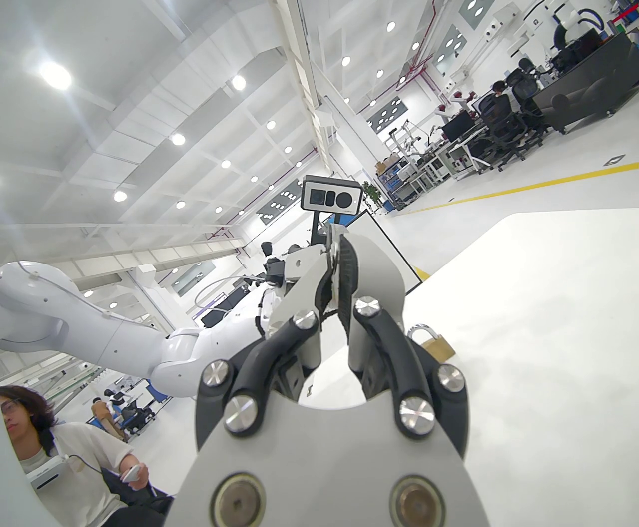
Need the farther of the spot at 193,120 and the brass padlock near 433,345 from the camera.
The spot at 193,120
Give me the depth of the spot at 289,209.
Approx. 659.7 cm
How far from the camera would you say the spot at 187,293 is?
Approx. 640.2 cm
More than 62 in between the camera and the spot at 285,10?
Yes
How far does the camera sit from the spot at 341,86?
Approx. 564.5 cm
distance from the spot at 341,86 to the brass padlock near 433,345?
Approx. 676.2 cm
